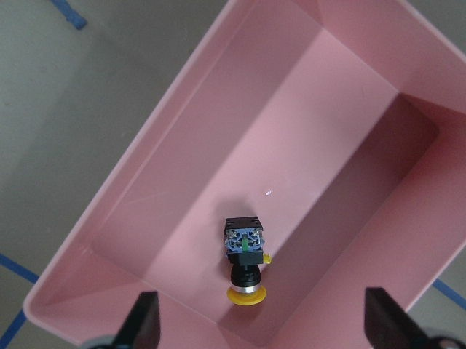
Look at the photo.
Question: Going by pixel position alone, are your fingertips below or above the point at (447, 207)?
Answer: below

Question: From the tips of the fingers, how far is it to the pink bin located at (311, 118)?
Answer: approximately 20.4 cm

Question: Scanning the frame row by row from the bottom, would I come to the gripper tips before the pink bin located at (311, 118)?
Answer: yes

